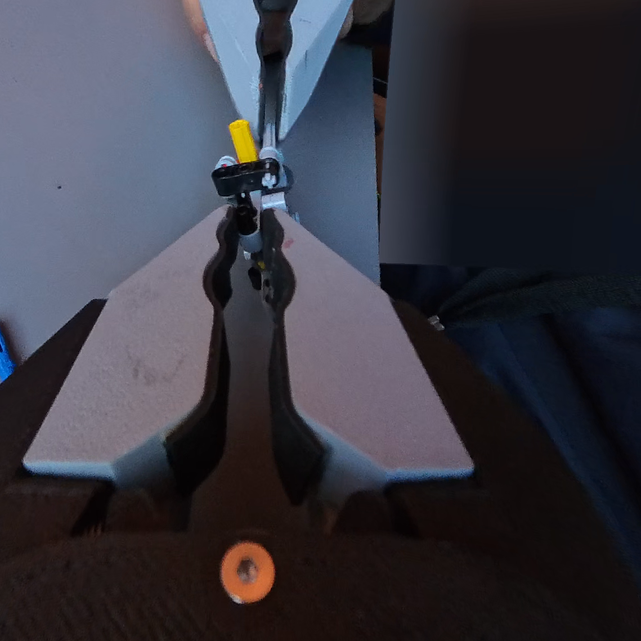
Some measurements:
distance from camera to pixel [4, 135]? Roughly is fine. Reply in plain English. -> Maybe 16 centimetres.
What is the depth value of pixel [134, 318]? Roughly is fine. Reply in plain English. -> Close to 9 centimetres.
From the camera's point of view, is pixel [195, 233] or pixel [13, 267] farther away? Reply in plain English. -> Pixel [13, 267].
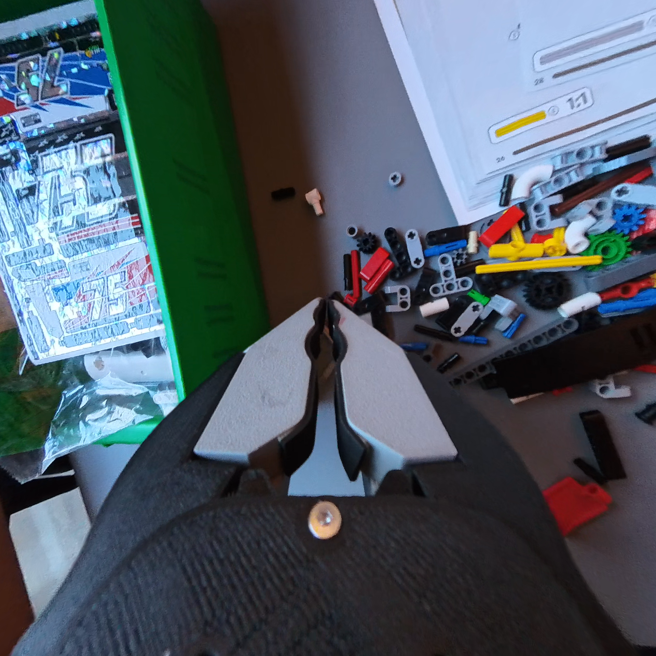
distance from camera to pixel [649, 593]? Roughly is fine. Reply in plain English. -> Maybe 16 centimetres.
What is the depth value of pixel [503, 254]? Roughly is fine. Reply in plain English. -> Close to 15 centimetres.
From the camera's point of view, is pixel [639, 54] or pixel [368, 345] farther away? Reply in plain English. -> Pixel [639, 54].
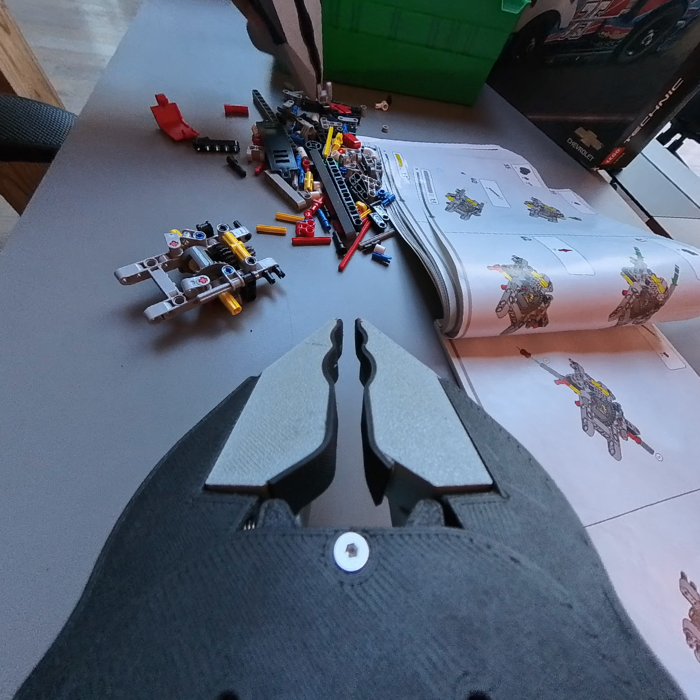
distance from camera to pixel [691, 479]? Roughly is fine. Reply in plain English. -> Maybe 18 centimetres.
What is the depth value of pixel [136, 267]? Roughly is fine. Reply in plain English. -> Close to 18 centimetres.
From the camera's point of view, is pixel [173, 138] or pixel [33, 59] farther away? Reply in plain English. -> Pixel [33, 59].
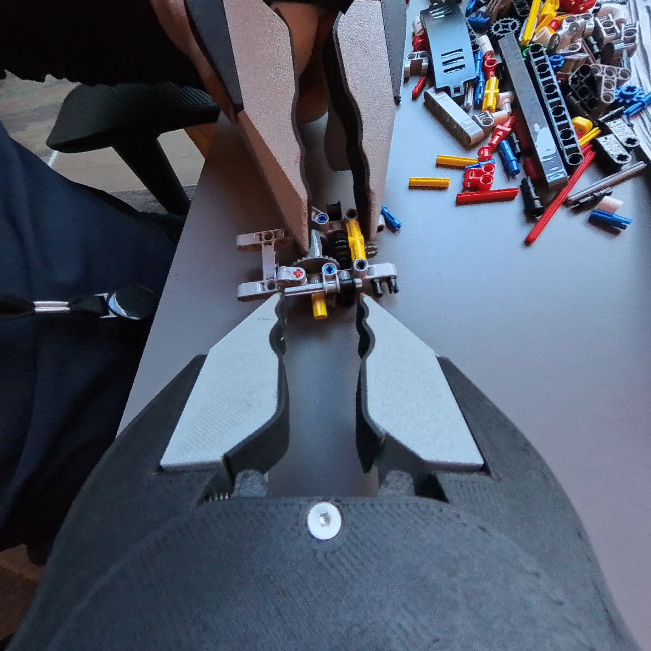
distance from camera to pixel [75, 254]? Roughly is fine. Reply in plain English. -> Maybe 20 centimetres.
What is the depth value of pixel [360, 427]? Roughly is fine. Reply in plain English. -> Close to 8 centimetres.
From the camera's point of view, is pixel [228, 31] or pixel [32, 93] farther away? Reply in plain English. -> Pixel [32, 93].
